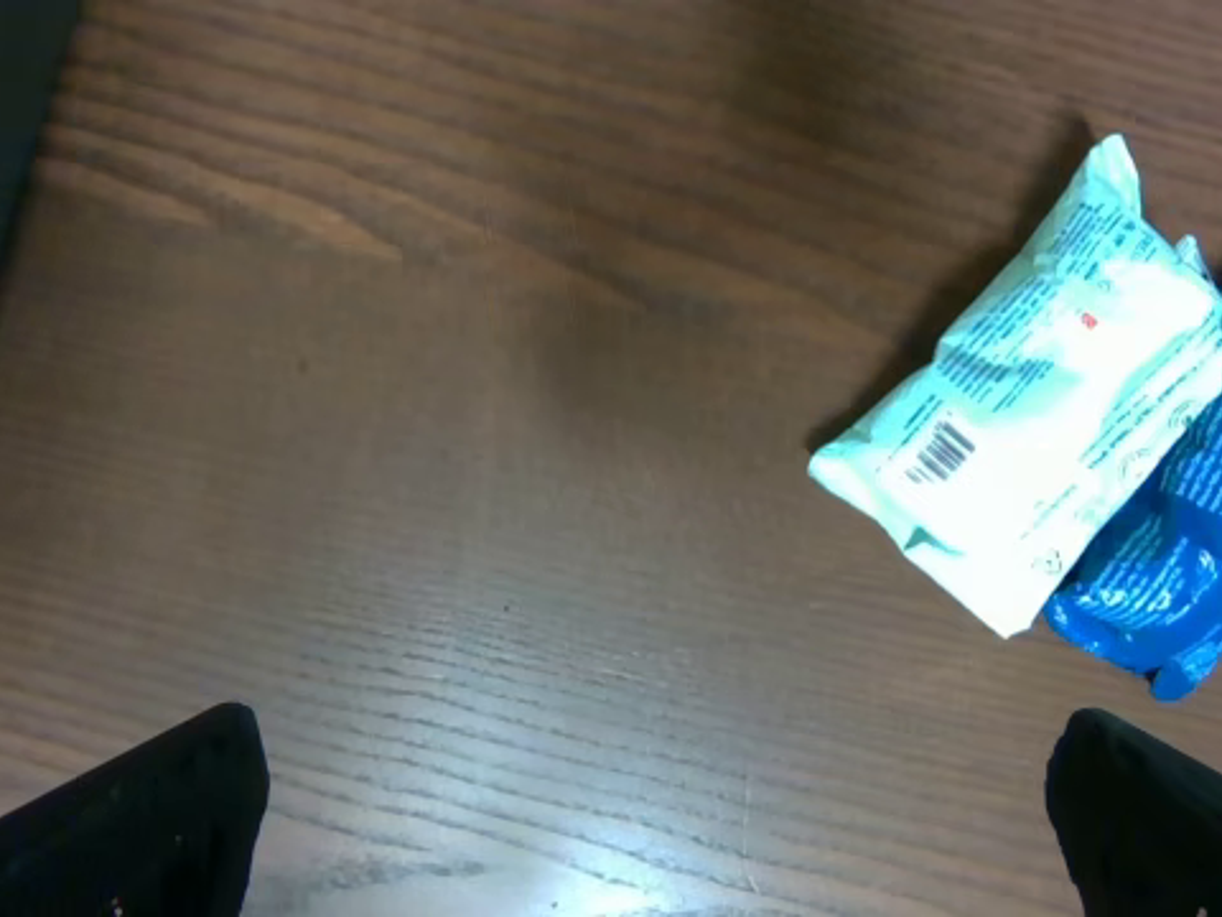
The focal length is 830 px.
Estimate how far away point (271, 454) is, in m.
0.26
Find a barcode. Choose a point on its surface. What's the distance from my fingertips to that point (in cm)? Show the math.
Where the fingertips would meet: at (645, 752), depth ≈ 9.5 cm
Barcode: at (948, 447), depth ≈ 24.0 cm
Forward = object depth − fingertip depth = 24.0 − 9.5 = 14.5 cm
Right of the fingertips ≈ 8.6 cm
Down from the fingertips ≈ -3.7 cm
Total distance = √(forward² + right² + down²) = √(14.5² + 8.6² + (-3.7)²) = 17.3 cm
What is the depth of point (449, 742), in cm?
25.9
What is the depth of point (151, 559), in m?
0.26
